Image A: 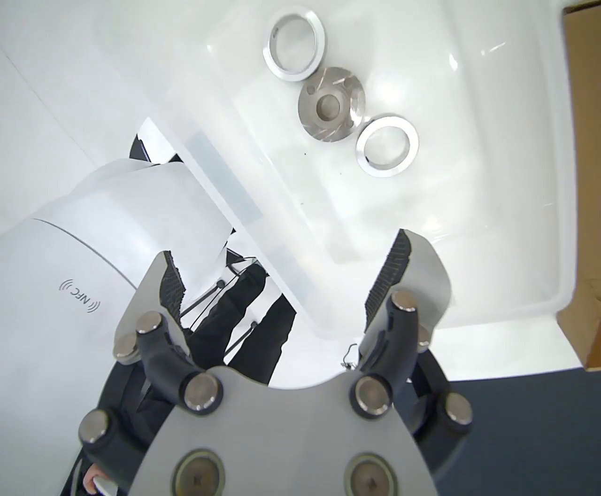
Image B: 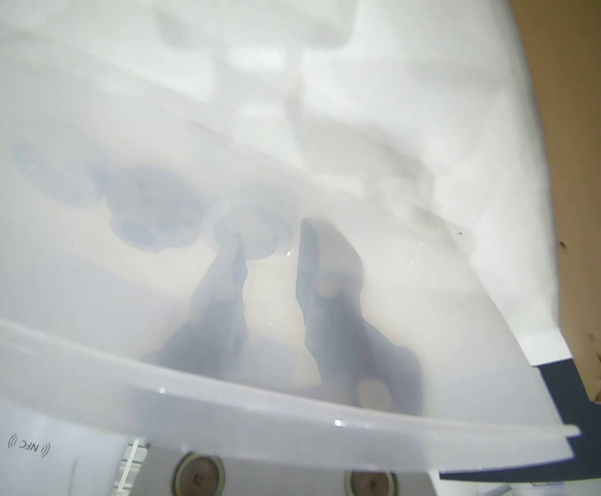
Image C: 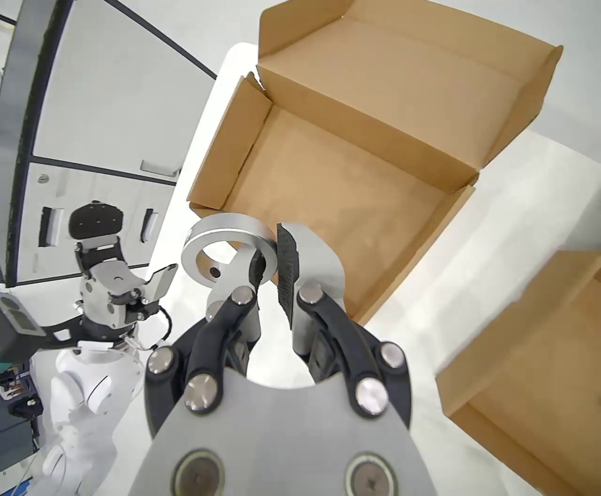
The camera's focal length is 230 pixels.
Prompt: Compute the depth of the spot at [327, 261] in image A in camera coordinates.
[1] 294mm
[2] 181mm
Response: 1

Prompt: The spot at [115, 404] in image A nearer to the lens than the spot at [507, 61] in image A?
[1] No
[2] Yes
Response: 2

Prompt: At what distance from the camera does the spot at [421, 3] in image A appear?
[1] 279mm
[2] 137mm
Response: 2

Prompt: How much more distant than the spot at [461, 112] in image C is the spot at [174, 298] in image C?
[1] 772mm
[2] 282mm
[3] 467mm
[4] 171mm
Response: 2

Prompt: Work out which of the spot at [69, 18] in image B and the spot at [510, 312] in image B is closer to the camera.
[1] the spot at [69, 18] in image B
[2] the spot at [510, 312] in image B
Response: 1

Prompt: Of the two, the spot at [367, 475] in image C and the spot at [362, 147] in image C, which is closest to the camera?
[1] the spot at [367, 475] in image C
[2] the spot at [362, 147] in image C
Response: 1

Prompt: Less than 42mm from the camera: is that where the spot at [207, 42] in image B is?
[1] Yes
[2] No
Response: 2

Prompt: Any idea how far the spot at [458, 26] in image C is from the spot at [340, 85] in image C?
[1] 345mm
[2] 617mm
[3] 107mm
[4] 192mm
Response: 4

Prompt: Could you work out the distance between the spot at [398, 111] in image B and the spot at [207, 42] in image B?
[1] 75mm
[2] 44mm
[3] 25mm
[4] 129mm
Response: 1

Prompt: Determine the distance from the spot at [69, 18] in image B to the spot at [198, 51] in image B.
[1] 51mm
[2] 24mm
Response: 1

